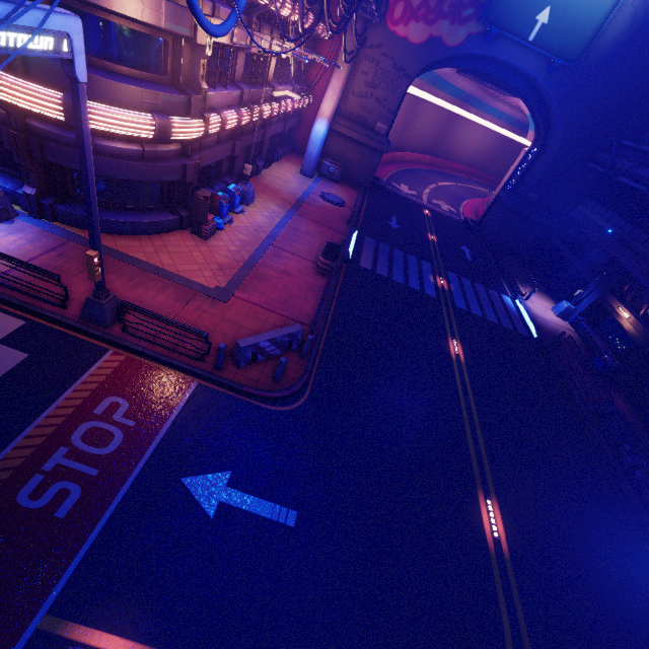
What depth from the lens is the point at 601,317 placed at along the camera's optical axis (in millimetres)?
21531

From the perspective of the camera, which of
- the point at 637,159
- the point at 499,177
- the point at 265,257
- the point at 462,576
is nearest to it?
the point at 462,576

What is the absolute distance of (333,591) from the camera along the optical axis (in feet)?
23.5

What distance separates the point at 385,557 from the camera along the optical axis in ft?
26.3

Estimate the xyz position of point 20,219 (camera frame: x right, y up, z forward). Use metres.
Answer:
(-11.14, 3.85, 11.91)

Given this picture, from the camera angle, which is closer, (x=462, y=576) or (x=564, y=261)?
(x=462, y=576)

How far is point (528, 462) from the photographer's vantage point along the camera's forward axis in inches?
474

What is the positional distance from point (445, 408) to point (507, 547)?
181 inches

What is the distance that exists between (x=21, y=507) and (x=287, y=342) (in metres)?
7.47

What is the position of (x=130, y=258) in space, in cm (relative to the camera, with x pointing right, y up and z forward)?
(-742, 254, 1241)

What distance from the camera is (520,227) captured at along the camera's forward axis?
2952 centimetres

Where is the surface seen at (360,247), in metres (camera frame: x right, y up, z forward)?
(2.31, 4.91, 20.80)

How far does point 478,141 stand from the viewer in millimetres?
56531

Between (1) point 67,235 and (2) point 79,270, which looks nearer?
(2) point 79,270

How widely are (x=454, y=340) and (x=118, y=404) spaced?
14.5 metres

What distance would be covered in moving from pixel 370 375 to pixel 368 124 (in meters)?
23.9

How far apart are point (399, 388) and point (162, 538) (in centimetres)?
874

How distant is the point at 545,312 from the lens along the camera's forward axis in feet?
75.6

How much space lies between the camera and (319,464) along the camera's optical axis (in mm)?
9188

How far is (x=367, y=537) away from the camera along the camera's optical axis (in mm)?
8211

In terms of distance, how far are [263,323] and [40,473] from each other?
7.29 metres

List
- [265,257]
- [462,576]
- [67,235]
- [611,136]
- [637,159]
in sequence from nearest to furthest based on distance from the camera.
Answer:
[462,576] → [67,235] → [265,257] → [637,159] → [611,136]

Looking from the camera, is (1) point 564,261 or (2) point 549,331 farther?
(1) point 564,261
